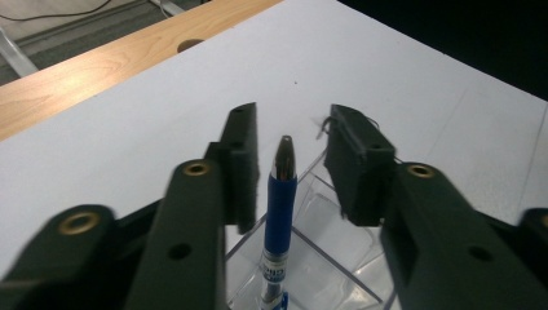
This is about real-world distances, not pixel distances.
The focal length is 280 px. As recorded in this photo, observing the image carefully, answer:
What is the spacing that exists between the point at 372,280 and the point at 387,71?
27.2 cm

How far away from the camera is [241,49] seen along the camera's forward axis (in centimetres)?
36.2

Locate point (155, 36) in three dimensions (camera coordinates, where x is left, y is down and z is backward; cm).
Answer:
(16.5, -16.5, -38.8)

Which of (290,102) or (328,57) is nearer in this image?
(290,102)

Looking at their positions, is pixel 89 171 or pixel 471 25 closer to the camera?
pixel 89 171

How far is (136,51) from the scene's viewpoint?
1.198 ft

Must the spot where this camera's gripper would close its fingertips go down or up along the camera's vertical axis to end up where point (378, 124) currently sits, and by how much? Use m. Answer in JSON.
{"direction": "up", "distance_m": 0.029}

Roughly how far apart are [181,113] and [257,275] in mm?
176

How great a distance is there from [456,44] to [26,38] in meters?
1.722

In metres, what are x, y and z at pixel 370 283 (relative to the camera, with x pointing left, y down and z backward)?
(-0.072, 0.097, -0.210)

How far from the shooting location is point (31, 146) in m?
0.243

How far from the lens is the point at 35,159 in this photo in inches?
9.31

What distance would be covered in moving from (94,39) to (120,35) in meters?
0.117

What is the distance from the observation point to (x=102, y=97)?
0.286 m

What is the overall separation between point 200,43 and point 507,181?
38.2 centimetres

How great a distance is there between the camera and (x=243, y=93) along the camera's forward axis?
0.314 metres

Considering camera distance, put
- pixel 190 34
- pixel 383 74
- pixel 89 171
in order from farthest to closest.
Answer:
pixel 190 34, pixel 383 74, pixel 89 171

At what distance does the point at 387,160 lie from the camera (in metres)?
0.081

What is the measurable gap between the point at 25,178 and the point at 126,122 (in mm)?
90

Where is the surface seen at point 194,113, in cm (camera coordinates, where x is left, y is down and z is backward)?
(8.2, -4.4, -28.9)

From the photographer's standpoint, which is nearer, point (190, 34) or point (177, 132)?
point (177, 132)

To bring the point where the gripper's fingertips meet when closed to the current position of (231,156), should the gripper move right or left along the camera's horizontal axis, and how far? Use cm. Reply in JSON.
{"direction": "left", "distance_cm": 1.7}

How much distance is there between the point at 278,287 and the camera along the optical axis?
0.449ft

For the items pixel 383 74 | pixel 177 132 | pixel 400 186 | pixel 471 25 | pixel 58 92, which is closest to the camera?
pixel 400 186

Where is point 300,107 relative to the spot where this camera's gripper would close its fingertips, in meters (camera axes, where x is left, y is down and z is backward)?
(-0.025, -0.048, -0.204)

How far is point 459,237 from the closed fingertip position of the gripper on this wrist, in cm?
6.5

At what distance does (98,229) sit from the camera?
0.193ft
